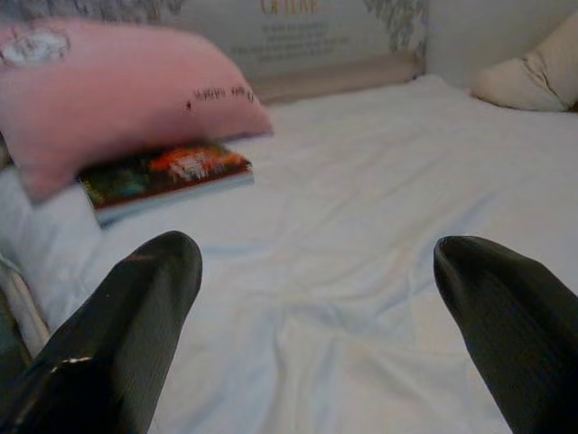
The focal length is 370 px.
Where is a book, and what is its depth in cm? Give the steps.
Pixel: (163, 176)
Endpoints: (89, 198), (241, 154)
Span in the image = √((241 − 89)² + (198 − 154)²) = 158 px
Actual span ≈ 20.4 cm
Depth = focal length × actual span / span in the image = 370 × 20.4 / 158 = 47.8 cm
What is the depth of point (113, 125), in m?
0.493
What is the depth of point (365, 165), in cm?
56.3
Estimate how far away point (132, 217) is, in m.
0.426
